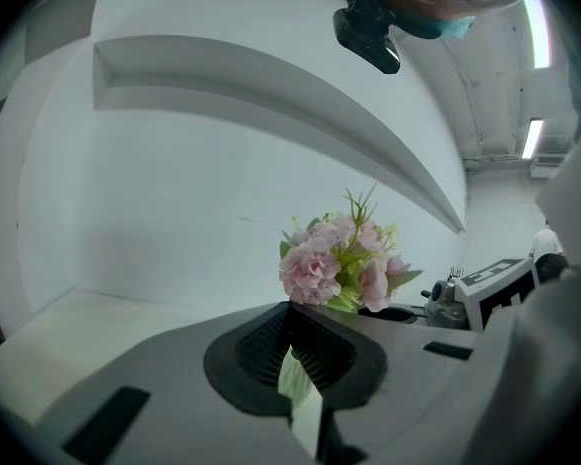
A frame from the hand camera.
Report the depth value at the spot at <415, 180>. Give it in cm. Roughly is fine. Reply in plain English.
Seen from the camera, the spot at <415, 180> lies at a depth of 85 centimetres.

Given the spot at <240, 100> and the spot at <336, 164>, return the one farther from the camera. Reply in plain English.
Of the spot at <240, 100> and the spot at <336, 164>, the one with the larger depth is the spot at <336, 164>.

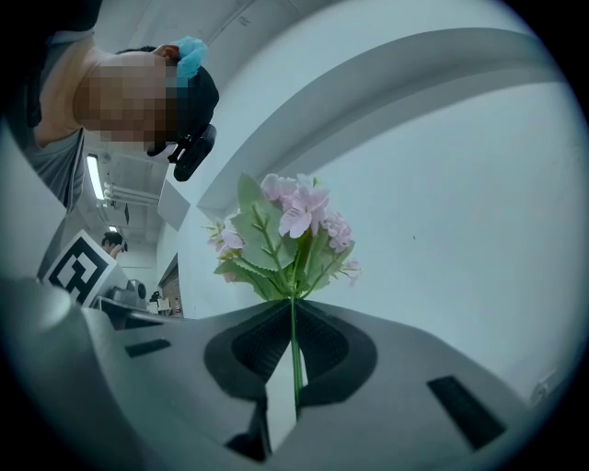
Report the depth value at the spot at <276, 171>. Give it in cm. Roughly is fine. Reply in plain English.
Seen from the camera, the spot at <276, 171> lies at a depth of 53 centimetres.

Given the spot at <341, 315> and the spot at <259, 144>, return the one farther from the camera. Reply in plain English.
Of the spot at <341, 315> and the spot at <259, 144>, the one with the larger depth is the spot at <259, 144>.

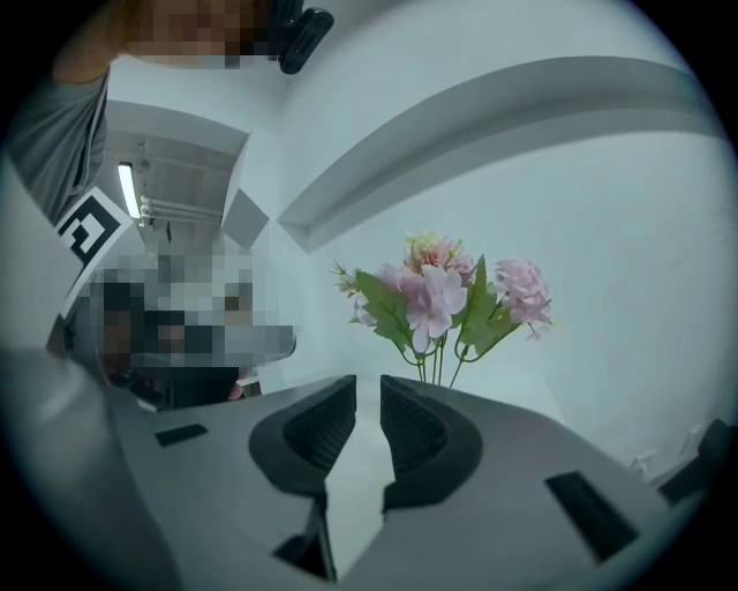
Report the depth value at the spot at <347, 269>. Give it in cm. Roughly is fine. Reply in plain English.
Seen from the camera, the spot at <347, 269> lies at a depth of 63 centimetres.

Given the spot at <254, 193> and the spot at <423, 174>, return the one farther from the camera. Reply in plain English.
Of the spot at <254, 193> and the spot at <423, 174>, the one with the larger depth is the spot at <254, 193>.

